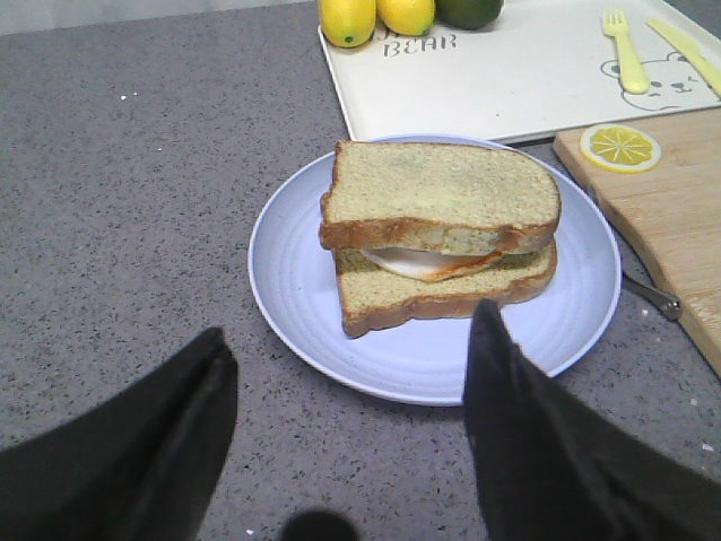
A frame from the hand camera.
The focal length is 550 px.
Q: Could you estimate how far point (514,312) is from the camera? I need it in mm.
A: It's about 340 mm away.
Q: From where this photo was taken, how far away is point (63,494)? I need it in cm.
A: About 6.3 cm from the camera.
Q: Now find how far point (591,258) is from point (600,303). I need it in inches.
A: Just about 1.5 in.
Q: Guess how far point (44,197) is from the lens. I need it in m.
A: 0.441 m from the camera.
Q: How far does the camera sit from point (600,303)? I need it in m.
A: Roughly 0.317 m from the viewpoint.
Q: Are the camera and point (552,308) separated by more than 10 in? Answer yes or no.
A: Yes.
